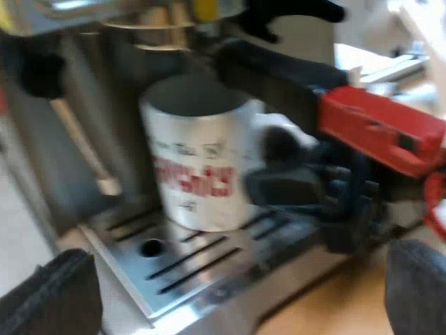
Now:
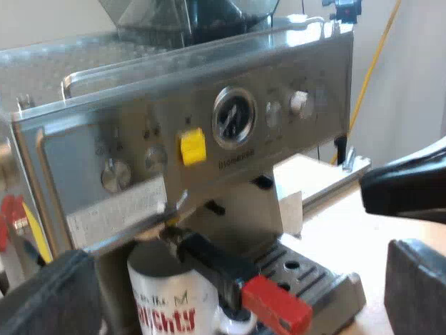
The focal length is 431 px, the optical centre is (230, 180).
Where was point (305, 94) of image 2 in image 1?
out of view
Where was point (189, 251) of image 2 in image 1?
[233, 58]
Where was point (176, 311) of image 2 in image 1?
[208, 167]
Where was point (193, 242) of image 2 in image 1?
[238, 47]
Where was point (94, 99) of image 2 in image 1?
out of view
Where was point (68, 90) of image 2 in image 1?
out of view
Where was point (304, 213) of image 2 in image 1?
hidden
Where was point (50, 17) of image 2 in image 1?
out of view
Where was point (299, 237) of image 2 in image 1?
hidden
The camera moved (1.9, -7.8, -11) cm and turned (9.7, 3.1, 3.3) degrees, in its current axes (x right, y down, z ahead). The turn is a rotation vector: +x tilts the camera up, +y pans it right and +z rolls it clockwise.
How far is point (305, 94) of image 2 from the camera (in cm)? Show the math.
In image 1: out of view, so can't triangulate
Depth ≈ 38.2 cm
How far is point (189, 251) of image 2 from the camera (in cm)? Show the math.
In image 1: (233, 58)
Lens distortion: small
Without the rotation = (233, 58) rotated by (-9.7, -3.1, -3.3) degrees = (205, 134)
Disparity in y = 134 - 251 = -117 px
Pixels from centre = 134 - 180 = -46 px
Depth = (focal length * move down - pixels from centre * move ahead) / disparity = (431 * (-7.8) - (-46) * (-11)) / (-117) = (-3361.8 - 506) / (-117) = -3867.8 / (-117) = 33.1 cm
